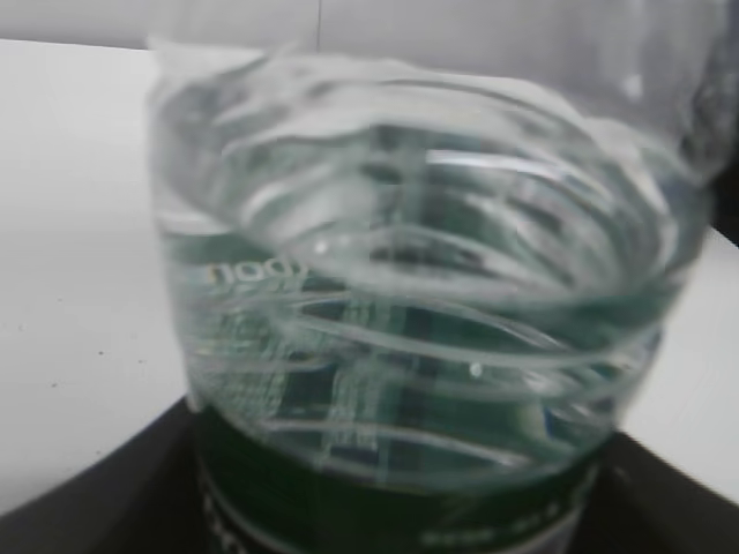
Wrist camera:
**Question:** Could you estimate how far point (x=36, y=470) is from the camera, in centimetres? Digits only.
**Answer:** 11.5

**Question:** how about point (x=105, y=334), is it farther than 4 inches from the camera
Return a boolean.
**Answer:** true

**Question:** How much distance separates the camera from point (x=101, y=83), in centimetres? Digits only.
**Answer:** 28.4

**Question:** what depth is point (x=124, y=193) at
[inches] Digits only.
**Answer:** 8.2

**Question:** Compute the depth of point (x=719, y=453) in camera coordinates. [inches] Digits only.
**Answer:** 6.2

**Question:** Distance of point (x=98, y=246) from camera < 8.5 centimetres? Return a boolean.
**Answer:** false

